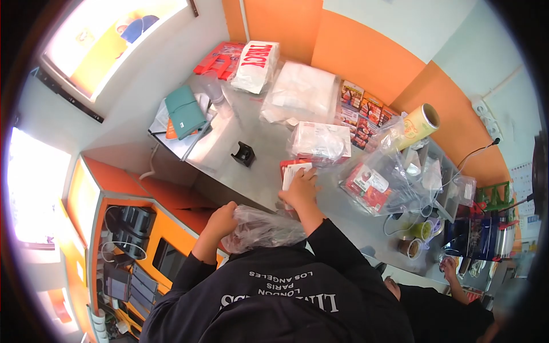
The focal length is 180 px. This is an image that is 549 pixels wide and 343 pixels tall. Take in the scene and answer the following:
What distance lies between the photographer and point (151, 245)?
0.569 m

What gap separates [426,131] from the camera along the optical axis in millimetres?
398

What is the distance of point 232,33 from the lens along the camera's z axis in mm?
793

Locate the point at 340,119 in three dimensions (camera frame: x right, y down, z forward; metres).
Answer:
(0.264, -0.229, 0.678)

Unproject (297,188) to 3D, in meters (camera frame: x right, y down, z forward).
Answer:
(0.060, 0.043, 0.524)

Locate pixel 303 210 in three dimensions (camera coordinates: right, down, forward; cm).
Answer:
(7.2, 10.0, 47.5)

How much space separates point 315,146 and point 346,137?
0.123 meters

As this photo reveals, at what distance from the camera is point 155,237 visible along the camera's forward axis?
1.911ft

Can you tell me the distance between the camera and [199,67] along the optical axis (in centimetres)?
72.2

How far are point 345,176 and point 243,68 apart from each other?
58.6 centimetres

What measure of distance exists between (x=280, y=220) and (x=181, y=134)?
0.516 meters

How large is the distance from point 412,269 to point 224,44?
154.9 cm

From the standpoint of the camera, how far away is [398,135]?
14.09 inches

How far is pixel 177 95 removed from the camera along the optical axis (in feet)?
2.183

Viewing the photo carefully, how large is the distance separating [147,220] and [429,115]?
1096 mm

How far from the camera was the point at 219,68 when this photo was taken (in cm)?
73.3

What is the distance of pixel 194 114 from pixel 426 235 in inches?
44.21

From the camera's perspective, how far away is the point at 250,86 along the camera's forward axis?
24.35 inches
